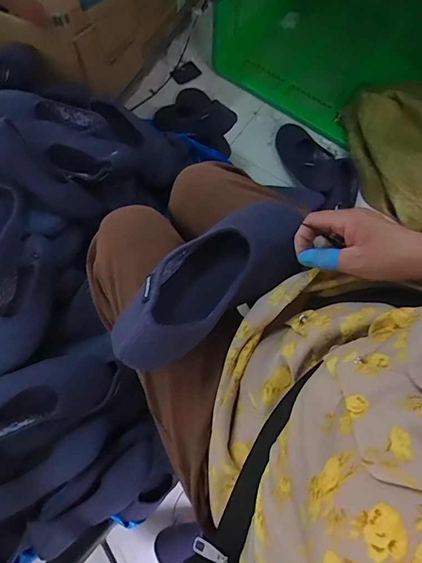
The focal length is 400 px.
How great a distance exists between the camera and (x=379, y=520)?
18.5 cm

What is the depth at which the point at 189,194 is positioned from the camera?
545mm

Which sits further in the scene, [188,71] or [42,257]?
[188,71]

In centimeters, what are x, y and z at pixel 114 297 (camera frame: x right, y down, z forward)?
(-11.7, 2.0, 48.8)

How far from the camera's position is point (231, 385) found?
0.399 meters

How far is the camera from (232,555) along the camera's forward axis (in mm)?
370

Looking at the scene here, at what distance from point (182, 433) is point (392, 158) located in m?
0.890

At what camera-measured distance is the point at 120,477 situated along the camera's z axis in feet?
2.231

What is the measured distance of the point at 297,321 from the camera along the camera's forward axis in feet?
1.332

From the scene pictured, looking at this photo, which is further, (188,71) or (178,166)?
(188,71)

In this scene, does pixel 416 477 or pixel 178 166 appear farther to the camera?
pixel 178 166

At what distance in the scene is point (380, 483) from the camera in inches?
7.60

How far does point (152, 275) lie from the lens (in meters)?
0.396

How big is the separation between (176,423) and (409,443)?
11.05 inches

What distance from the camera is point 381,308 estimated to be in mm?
383

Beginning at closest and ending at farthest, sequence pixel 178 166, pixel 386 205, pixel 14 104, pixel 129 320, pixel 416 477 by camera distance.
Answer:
pixel 416 477
pixel 129 320
pixel 14 104
pixel 178 166
pixel 386 205

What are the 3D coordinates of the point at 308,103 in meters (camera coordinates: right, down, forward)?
(0.289, -0.528, 1.190)

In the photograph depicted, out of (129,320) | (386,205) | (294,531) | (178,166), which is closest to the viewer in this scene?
(294,531)

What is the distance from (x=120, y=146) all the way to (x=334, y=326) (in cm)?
63.3

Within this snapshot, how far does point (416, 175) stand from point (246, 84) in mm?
595

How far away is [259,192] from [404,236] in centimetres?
20.3

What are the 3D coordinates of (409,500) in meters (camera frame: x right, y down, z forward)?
(0.091, 0.100, 0.183)

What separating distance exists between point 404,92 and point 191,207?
76.6cm
